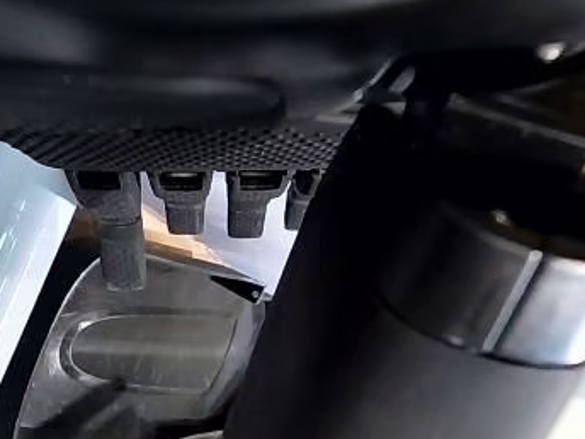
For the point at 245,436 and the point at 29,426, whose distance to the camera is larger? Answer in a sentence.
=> The point at 29,426 is the more distant one.
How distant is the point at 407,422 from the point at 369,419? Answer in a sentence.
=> I'd say 0.4 cm.
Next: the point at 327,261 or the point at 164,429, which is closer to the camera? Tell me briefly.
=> The point at 327,261.
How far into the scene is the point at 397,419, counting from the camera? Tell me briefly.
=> Close to 6.1 cm.
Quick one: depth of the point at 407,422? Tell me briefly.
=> 6.1 cm.
